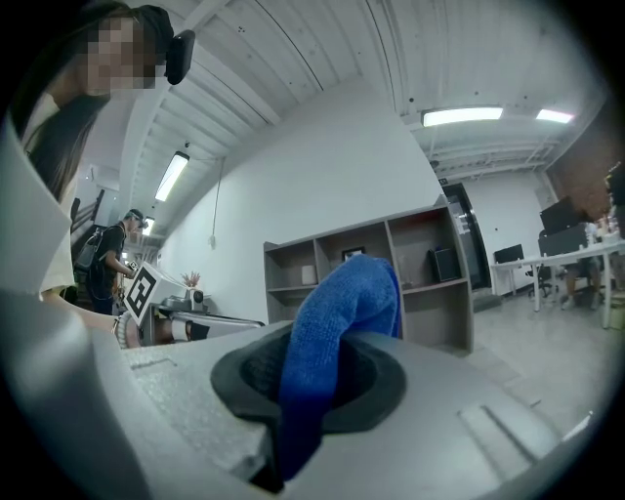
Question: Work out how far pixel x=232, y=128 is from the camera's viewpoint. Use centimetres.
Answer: About 139.9 centimetres.

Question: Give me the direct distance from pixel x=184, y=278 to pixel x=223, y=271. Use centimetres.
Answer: About 62.0 centimetres.

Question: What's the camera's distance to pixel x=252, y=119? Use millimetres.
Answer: About 1350 millimetres.

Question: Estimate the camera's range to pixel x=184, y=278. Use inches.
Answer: About 52.3 inches.

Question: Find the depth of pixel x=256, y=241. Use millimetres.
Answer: About 1097 millimetres.

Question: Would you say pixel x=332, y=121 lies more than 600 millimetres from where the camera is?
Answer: Yes.

